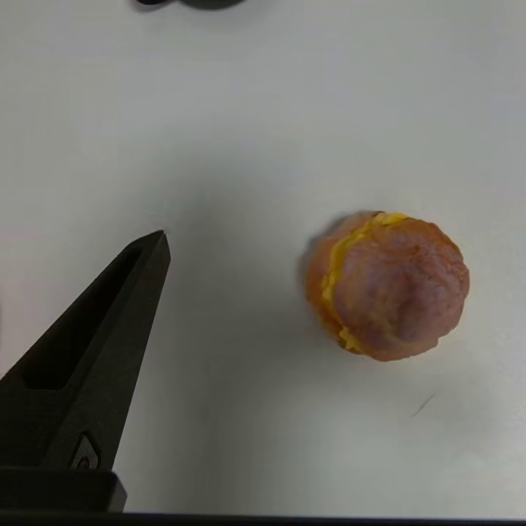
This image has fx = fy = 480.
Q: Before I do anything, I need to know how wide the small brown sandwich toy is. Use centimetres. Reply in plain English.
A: The small brown sandwich toy: about 7.6 cm.
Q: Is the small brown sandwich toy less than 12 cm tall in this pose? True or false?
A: true
